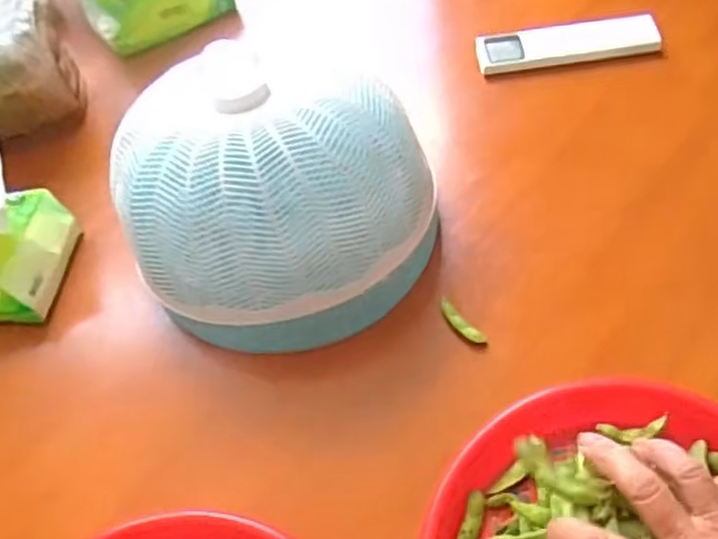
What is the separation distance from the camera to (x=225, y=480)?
1.879ft

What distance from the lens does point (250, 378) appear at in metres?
0.604

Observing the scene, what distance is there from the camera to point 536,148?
659 millimetres

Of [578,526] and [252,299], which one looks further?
[252,299]

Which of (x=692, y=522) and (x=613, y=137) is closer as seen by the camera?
(x=692, y=522)

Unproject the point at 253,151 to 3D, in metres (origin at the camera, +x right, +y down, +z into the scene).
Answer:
(-0.067, -0.077, 0.501)

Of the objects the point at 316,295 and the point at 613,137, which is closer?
the point at 316,295

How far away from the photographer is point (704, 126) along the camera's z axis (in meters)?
0.634

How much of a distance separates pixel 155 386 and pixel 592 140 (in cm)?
43.0

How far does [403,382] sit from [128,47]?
1.553 feet

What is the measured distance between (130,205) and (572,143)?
375 millimetres

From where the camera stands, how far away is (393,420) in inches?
22.32

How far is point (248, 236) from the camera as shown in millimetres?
516

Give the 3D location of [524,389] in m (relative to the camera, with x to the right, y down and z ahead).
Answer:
(0.124, 0.090, 0.540)

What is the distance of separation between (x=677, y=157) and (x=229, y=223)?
1.265 feet

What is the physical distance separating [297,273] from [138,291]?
18.3 cm

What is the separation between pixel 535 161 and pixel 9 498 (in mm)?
492

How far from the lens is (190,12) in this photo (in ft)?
2.664

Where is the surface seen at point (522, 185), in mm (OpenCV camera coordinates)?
(143, -73, 633)

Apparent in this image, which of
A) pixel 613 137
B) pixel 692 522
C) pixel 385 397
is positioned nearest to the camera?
pixel 692 522

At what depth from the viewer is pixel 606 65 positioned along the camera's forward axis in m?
0.705

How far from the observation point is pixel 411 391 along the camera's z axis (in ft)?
1.867

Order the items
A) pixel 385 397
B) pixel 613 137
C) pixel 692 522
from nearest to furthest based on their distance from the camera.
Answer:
pixel 692 522 → pixel 385 397 → pixel 613 137
